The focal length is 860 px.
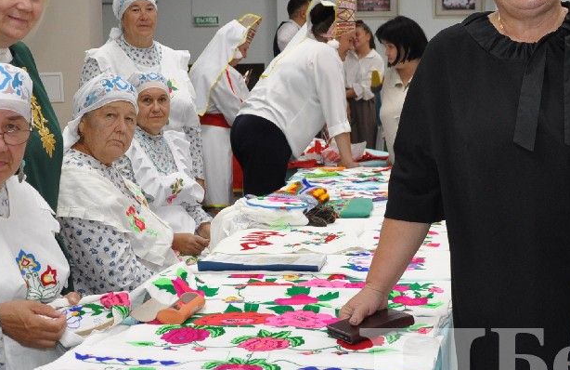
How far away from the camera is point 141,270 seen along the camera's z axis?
268 cm

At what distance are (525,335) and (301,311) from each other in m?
0.47

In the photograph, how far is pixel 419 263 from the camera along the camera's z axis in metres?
2.30

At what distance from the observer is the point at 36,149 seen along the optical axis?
8.09 ft

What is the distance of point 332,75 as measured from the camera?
4.55m

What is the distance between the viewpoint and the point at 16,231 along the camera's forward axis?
6.99ft

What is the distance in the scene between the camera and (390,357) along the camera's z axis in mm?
1520

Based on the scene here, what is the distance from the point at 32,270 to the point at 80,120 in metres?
0.87

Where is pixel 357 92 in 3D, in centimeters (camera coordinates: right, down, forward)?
(66, -84, 779)

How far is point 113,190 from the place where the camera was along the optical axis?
2759 mm

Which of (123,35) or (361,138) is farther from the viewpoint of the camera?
(361,138)

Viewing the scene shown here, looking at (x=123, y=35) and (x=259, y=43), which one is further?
(x=259, y=43)

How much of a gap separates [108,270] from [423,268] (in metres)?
0.96

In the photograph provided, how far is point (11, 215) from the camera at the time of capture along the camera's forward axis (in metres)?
2.13

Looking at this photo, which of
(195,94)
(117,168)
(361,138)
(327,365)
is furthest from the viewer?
(361,138)

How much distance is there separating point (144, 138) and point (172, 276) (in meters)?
1.78

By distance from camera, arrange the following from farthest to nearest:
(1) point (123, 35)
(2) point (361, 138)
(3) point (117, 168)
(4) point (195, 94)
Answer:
(2) point (361, 138) > (4) point (195, 94) > (1) point (123, 35) > (3) point (117, 168)

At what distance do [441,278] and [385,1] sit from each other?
35.3ft

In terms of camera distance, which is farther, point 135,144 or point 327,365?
point 135,144

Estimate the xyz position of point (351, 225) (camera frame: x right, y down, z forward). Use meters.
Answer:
(0.22, 0.13, 2.88)

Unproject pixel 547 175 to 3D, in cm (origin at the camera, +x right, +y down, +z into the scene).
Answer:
(49, -2, 159)

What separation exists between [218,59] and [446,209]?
406 centimetres

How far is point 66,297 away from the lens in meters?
2.16
